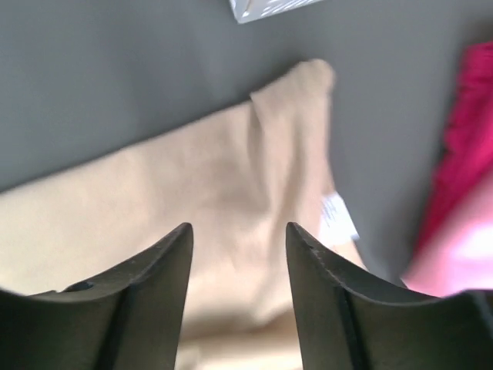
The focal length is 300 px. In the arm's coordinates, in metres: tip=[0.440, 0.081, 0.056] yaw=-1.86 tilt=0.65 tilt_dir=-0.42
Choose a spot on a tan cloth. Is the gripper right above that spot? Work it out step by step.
Tan cloth: at (230, 176)
Where the gripper would land: (233, 206)
Error right in the picture ≈ -0.001 m
Error up in the picture ≈ 0.018 m
Picture right, in the arm's axes = (cos(yaw), sin(yaw)) = (cos(-1.86), sin(-1.86)) = (-0.285, -0.958)
Picture up, in the arm's axes = (-sin(yaw), cos(yaw)) = (0.958, -0.285)
Move = error right * picture right + error up * picture up = -0.001 * (-0.285, -0.958) + 0.018 * (0.958, -0.285) = (0.018, -0.004) m
New position = tip + move = (0.440, 0.081) + (0.018, -0.004) = (0.458, 0.077) m
Length of the move = sqrt(0.018^2 + (-0.004)^2) = 0.018 m
Lined up (within 0.02 m)? 0.018 < 0.02, so yes
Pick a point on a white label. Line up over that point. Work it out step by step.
White label: at (337, 216)
Where the gripper would land: (233, 206)
Error right in the picture ≈ 0.067 m
Error up in the picture ≈ -0.008 m
Picture right, in the arm's axes = (cos(yaw), sin(yaw)) = (cos(-1.86), sin(-1.86)) = (-0.285, -0.958)
Picture up, in the arm's axes = (-sin(yaw), cos(yaw)) = (0.958, -0.285)
Move = error right * picture right + error up * picture up = 0.067 * (-0.285, -0.958) + (-0.008) * (0.958, -0.285) = (-0.027, -0.062) m
New position = tip + move = (0.440, 0.081) + (-0.027, -0.062) = (0.413, 0.019) m
Length of the move = sqrt((-0.027)^2 + (-0.062)^2) = 0.068 m
Lined up before moving (within 0.02 m)? 0.068 >= 0.02, so no
